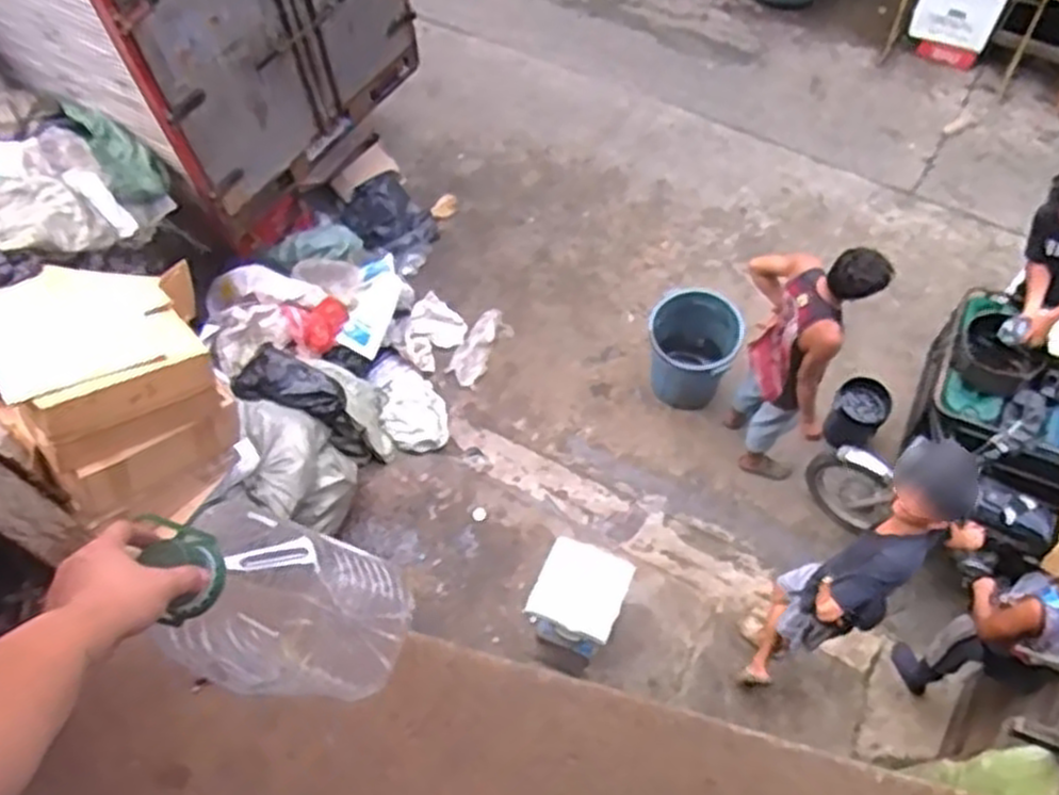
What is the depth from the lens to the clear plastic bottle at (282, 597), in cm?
77.9
